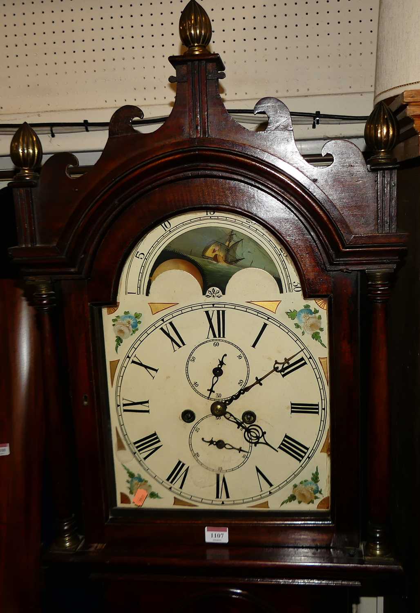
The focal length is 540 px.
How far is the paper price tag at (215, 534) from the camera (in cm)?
112.7
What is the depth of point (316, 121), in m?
1.43
